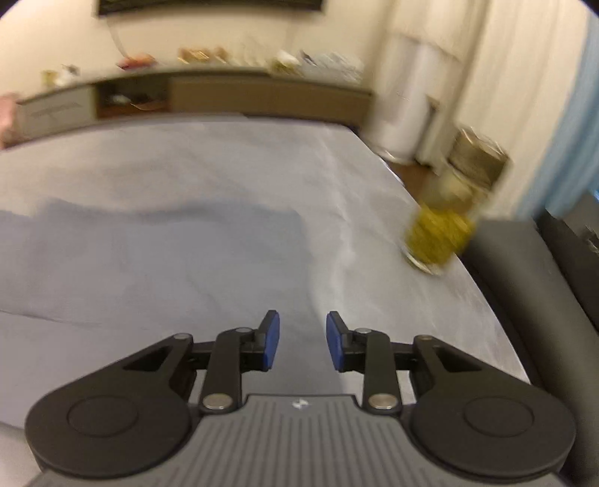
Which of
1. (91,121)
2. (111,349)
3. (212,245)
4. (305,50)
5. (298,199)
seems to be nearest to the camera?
(111,349)

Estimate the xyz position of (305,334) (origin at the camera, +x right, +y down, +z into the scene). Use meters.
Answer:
(0.004, 0.056, 0.183)

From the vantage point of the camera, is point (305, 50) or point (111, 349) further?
point (305, 50)

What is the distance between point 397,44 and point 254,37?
896 mm

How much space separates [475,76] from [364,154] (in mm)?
1394

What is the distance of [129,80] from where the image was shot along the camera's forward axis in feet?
4.15

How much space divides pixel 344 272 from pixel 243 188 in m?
0.15

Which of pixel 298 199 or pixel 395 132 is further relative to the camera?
pixel 395 132

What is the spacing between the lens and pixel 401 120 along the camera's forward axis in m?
1.45

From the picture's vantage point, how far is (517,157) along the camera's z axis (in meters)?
0.98

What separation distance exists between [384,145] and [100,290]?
168.5 cm

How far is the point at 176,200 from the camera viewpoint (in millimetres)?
273

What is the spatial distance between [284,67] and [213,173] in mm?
1494

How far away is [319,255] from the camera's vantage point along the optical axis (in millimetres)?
242

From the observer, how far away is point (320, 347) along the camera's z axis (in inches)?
6.98

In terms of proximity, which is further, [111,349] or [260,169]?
[260,169]

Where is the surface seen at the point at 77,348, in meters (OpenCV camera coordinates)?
(-0.158, 0.069, 0.142)

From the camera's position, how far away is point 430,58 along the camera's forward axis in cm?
119.4

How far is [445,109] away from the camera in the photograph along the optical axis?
53.73 inches

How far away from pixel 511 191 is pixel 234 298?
1.43 meters

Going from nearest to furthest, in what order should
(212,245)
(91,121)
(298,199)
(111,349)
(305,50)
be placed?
(111,349), (212,245), (298,199), (91,121), (305,50)

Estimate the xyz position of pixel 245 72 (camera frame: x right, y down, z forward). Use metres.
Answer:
(-0.298, -0.987, 1.283)

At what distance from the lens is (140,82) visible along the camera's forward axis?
1.30 meters
